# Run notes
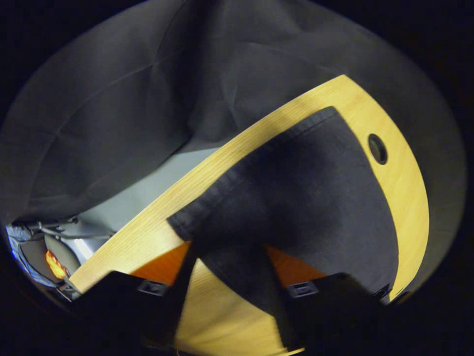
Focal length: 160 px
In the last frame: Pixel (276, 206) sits 13 centimeters from the camera.
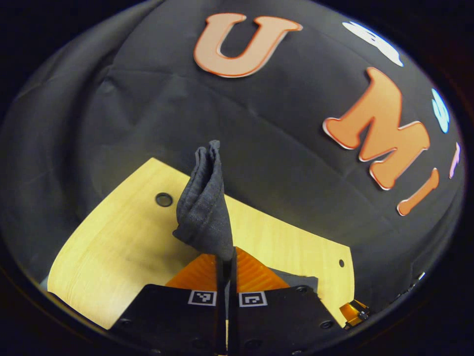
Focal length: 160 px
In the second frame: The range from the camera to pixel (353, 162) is 38 centimeters.
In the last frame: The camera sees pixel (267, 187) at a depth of 55 centimeters.
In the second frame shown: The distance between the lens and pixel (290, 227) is 61 centimeters.
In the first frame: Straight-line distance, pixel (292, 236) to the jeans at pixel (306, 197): 4 centimeters.
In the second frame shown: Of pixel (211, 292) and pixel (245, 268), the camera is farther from pixel (245, 268).
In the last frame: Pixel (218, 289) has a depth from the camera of 7 centimeters.
